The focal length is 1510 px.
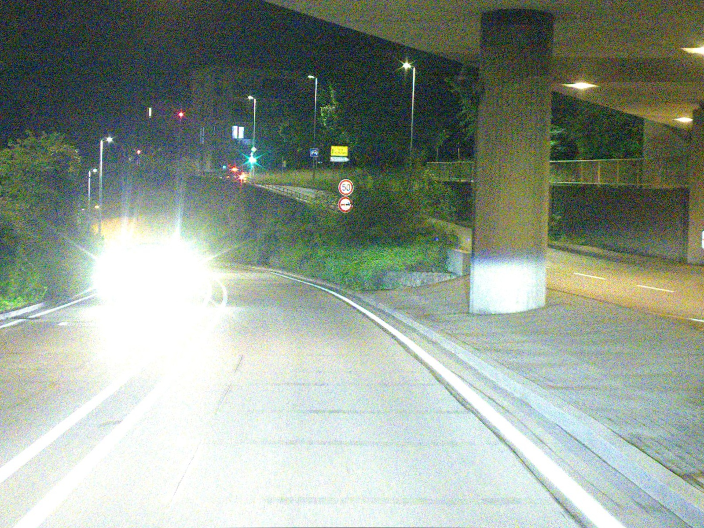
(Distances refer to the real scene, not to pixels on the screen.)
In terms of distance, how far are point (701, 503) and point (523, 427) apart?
431 cm

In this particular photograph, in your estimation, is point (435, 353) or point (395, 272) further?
point (395, 272)

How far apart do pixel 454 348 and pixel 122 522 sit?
13236 millimetres

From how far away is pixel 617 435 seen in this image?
10850 mm

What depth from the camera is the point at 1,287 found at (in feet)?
96.5

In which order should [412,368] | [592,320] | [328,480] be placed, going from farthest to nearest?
[592,320] → [412,368] → [328,480]

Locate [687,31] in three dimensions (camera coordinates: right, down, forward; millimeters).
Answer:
(6258, -4306, 28095)

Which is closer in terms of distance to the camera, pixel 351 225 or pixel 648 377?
pixel 648 377

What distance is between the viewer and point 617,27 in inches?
1095

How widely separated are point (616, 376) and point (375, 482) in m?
6.50

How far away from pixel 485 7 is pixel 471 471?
16.9 meters

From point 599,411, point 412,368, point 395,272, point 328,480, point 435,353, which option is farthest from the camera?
point 395,272

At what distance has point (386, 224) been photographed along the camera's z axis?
4700 cm

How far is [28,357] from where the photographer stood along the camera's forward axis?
63.3 ft

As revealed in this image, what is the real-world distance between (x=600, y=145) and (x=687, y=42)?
39.7m

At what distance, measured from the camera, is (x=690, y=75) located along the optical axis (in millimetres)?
36953

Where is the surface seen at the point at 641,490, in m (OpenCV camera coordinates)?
(1.77, 1.38, 9.21)

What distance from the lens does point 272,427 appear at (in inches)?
486

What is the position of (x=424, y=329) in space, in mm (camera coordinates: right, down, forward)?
(1242, 1116, 25950)

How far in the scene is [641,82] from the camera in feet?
129

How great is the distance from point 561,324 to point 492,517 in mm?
14960

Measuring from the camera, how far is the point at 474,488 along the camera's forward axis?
940 centimetres
